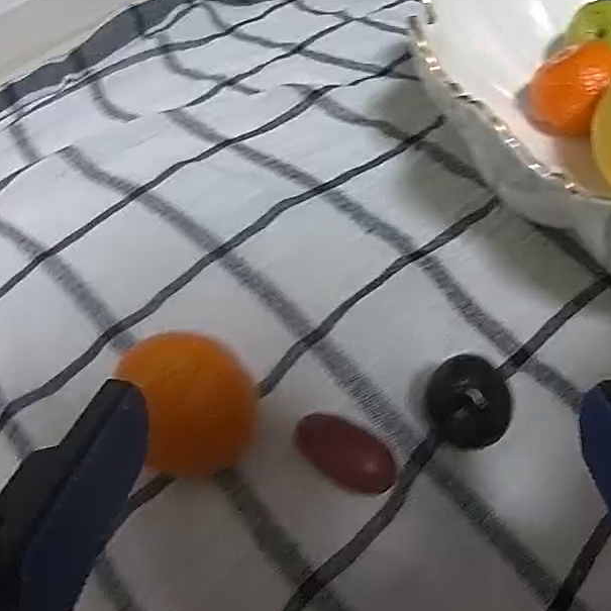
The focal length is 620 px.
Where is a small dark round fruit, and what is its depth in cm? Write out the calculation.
Position in the image: (469, 396)
Opposite edges: (429, 418), (508, 386)
Apparent size = √((508 − 429)² + (418 − 386)²) = 85 px
Real size ≈ 2.6 cm
Depth = focal length × real size / apparent size = 620 × 2.6 / 85 = 19.0 cm
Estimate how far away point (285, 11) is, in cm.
40.9
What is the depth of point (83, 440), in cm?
8.1
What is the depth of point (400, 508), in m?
0.169
